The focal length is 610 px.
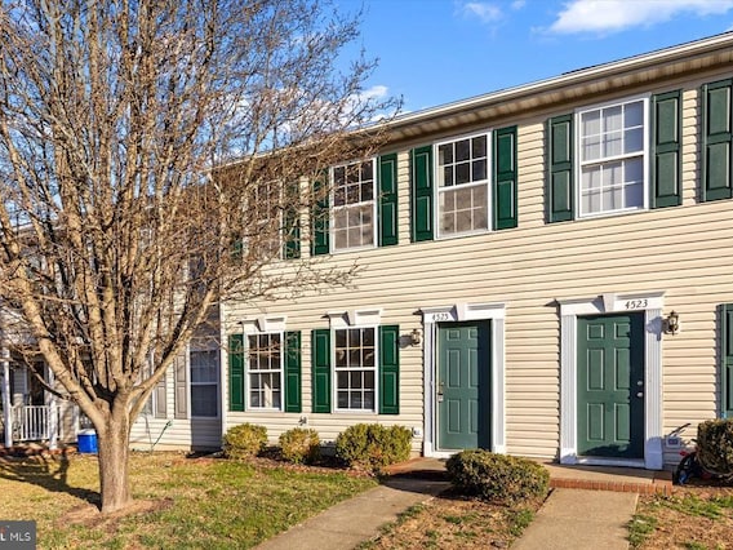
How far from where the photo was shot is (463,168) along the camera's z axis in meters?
8.96

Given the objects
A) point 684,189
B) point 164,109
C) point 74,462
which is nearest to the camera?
point 164,109

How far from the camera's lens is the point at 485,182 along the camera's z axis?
8730 millimetres

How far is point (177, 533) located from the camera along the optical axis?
226 inches

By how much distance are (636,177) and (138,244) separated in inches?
237

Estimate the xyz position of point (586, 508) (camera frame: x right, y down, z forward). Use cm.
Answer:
(218, 231, 605)

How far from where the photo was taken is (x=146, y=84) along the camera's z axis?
5.99 m

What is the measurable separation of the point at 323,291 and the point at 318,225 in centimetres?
110

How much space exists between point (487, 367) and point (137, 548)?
506 cm

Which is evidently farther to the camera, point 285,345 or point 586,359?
point 285,345

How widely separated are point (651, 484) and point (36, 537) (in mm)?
6191

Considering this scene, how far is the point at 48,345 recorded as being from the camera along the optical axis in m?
6.30

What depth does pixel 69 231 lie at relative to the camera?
6.02 meters

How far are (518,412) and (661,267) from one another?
2625mm

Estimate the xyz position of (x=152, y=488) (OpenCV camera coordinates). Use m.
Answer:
(-2.70, 2.70, 7.67)

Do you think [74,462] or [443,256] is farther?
[74,462]

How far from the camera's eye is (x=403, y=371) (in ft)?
30.4

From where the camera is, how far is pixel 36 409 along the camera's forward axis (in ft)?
45.3

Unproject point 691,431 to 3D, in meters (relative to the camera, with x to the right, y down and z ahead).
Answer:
(3.82, 1.85, 7.21)

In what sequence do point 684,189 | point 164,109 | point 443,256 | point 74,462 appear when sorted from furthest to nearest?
point 74,462 > point 443,256 > point 684,189 > point 164,109

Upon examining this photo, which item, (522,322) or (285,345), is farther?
(285,345)

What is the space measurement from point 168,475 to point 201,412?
308cm

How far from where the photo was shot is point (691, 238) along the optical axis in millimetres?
7362
